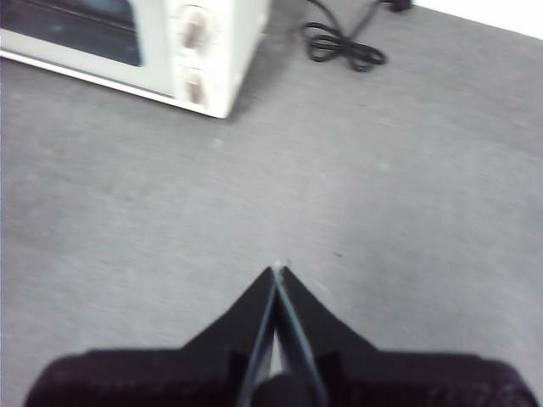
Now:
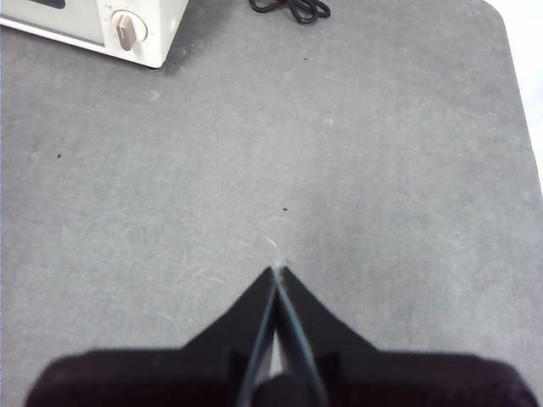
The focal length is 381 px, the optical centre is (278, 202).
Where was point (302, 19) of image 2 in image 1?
[358, 66]
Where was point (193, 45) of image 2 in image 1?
[254, 95]
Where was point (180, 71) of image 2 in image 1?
[241, 120]
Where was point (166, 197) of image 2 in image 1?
[224, 240]
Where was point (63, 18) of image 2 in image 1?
[140, 74]
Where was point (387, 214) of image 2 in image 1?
[445, 264]
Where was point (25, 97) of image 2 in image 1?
[103, 144]
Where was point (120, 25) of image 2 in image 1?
[189, 82]
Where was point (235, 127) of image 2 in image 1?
[290, 172]
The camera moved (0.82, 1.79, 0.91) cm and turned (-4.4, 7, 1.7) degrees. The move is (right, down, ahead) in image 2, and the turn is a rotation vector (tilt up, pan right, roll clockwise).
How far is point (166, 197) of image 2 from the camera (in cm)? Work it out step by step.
Same point in image 1: (224, 240)
Lens distortion: small
With the camera's turn undone = (224, 240) rotated by (4.4, -7, -1.7) degrees = (177, 213)
Disparity in y = 213 - 197 = 16 px
Pixels from centre = 213 - 202 = 11 px
Depth = (focal length * move down - pixels from centre * move ahead) / disparity = (381 * 1.79 - 11 * 0.91) / 16 = (681.99 - 10.01) / 16 = 671.98 / 16 = 42.0 cm
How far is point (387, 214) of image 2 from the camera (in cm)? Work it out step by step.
Same point in image 1: (445, 264)
Lens distortion: small
With the camera's turn undone = (445, 264) rotated by (4.4, -7, -1.7) degrees = (392, 228)
Disparity in y = 228 - 214 = 14 px
Pixels from centre = 228 - 202 = 26 px
Depth = (focal length * move down - pixels from centre * move ahead) / disparity = (381 * 1.79 - 26 * 0.91) / 14 = (681.99 - 23.66) / 14 = 658.33 / 14 = 47.0 cm
